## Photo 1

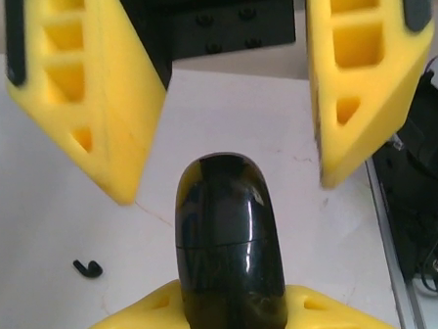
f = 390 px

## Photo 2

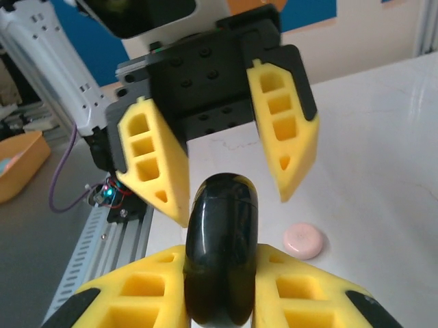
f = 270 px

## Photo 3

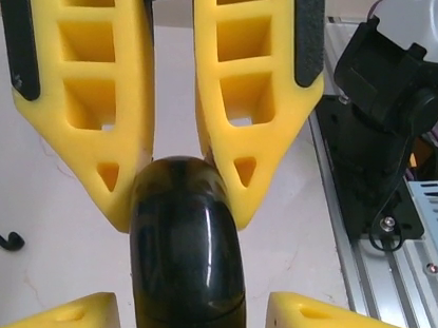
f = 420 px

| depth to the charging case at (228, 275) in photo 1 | 6.8 cm |
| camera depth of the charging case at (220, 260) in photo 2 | 6.6 cm |
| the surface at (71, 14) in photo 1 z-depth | 10.0 cm |
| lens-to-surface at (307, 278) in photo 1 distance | 36.6 cm |
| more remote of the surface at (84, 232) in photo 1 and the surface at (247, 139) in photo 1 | the surface at (247, 139) in photo 1 |
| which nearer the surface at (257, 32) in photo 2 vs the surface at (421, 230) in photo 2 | the surface at (257, 32) in photo 2 |
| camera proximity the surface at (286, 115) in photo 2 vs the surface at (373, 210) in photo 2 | the surface at (286, 115) in photo 2 |
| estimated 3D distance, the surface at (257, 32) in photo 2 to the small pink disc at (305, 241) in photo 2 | 26.5 cm |
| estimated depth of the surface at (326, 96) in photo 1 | 8.4 cm |
